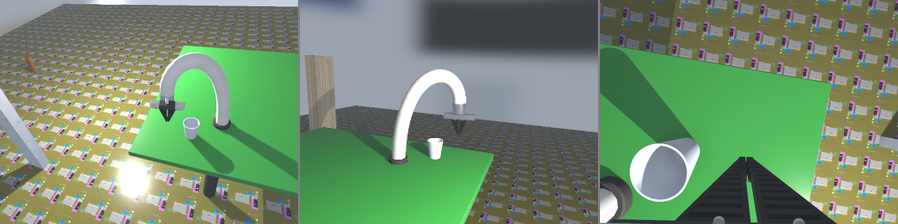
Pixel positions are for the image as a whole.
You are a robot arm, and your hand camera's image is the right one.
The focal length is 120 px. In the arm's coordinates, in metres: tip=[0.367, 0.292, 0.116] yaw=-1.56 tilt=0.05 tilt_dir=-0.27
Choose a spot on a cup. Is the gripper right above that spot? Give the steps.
Cup: at (663, 168)
Going straight down, the gripper lands at: (741, 137)
Error right in the image ~ -0.136 m
Error up in the image ~ -0.050 m
Image right, in the arm's axes = (cos(yaw), sin(yaw)) = (cos(-1.56), sin(-1.56)) = (0.011, -1.000)
Image up, in the arm's axes = (-sin(yaw), cos(yaw)) = (1.000, 0.011)
Move = error right * image right + error up * image up = -0.136 * (0.011, -1.000) + (-0.050) * (1.000, 0.011) = (-0.051, 0.135) m
Target = tip + move = (0.367, 0.292) + (-0.051, 0.135) = (0.316, 0.427) m
Distance to move = sqrt((-0.051)**2 + 0.135**2) = 0.144 m
Lined up (within 0.02 m)? 0.144 >= 0.02, so no
